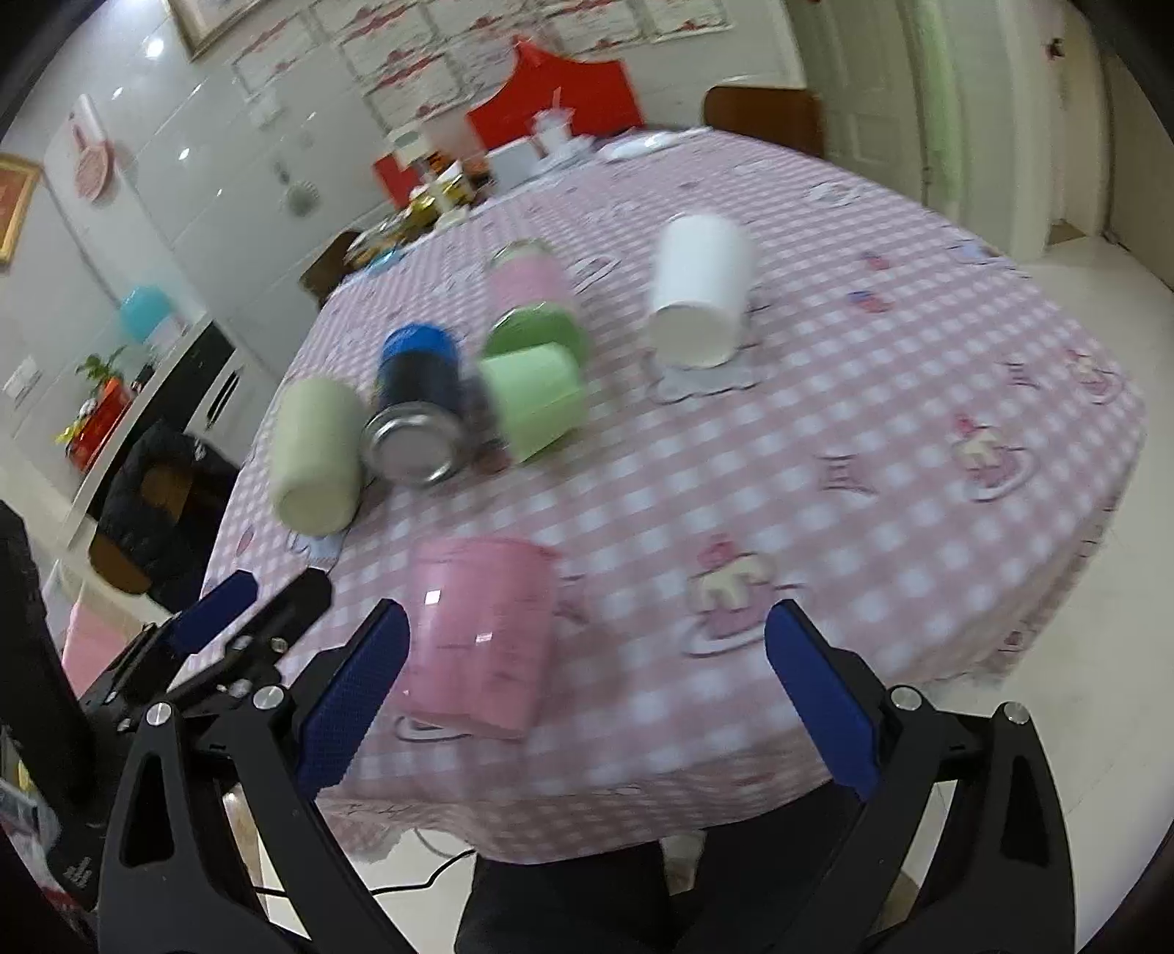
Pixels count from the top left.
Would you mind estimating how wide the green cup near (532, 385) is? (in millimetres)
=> 48 millimetres.
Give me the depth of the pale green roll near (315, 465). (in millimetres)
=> 247 millimetres.
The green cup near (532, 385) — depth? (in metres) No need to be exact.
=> 0.23 metres.
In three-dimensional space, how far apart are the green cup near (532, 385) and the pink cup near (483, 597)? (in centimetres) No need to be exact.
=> 12 centimetres.
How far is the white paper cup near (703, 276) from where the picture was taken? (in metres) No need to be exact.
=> 0.23 metres.
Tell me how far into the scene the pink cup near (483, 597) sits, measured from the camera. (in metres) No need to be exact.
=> 0.15 metres.
